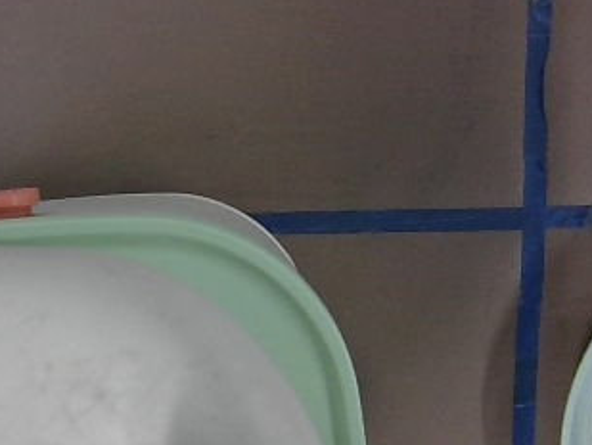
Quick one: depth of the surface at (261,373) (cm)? approx. 16.9 centimeters
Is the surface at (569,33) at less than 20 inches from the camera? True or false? true
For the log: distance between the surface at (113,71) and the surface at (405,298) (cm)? approx. 16.3 centimeters
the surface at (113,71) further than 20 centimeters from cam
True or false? true
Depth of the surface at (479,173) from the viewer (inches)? approx. 15.7 inches
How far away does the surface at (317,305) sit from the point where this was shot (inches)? approx. 9.2 inches
